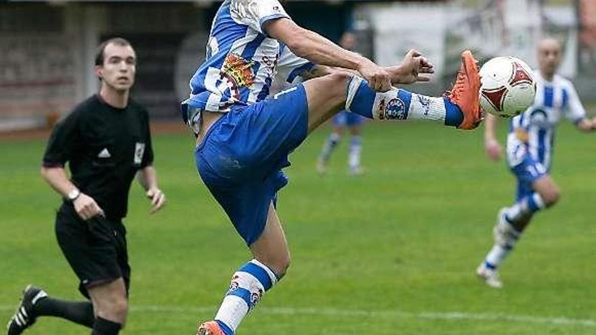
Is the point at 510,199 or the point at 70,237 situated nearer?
the point at 70,237

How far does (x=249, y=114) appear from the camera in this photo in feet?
44.2

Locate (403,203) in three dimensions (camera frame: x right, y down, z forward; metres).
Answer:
(1.50, 0.51, 35.31)

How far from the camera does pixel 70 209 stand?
1652 cm

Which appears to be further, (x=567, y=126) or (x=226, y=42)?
(x=567, y=126)

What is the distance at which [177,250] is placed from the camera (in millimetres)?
27665

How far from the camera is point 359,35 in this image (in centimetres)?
7709

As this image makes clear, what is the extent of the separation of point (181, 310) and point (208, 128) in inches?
279

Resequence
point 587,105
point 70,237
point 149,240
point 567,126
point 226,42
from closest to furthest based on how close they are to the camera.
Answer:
point 226,42
point 70,237
point 149,240
point 567,126
point 587,105

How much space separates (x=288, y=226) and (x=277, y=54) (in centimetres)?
1709

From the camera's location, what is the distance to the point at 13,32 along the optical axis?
214 ft

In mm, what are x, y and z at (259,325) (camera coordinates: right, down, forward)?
(-299, 1237, 19486)

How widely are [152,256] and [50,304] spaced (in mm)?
9477

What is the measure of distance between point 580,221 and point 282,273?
17638 mm

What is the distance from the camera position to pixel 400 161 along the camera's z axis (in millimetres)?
48113

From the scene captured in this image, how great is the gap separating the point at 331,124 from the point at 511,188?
27.6 metres

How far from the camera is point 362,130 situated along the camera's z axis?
6452cm

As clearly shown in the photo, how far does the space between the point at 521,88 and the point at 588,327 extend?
5767mm

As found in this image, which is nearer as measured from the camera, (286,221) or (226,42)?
(226,42)

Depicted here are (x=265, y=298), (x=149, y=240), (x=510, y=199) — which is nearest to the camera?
(x=265, y=298)

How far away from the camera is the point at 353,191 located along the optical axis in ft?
126

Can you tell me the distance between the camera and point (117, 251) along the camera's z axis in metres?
16.5

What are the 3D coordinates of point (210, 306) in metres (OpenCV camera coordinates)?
(-0.74, 1.17, 20.94)
